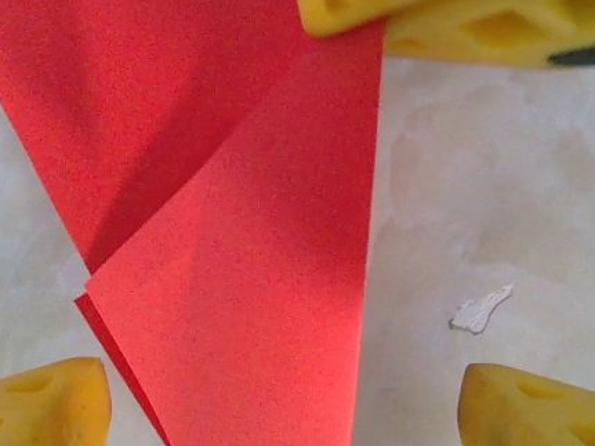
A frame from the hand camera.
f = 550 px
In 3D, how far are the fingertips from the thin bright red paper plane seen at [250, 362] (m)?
That's about 0.010 m.

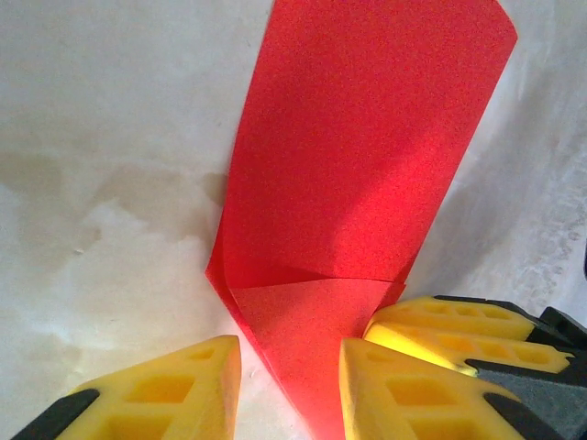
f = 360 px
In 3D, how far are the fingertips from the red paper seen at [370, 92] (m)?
That's about 0.075 m.

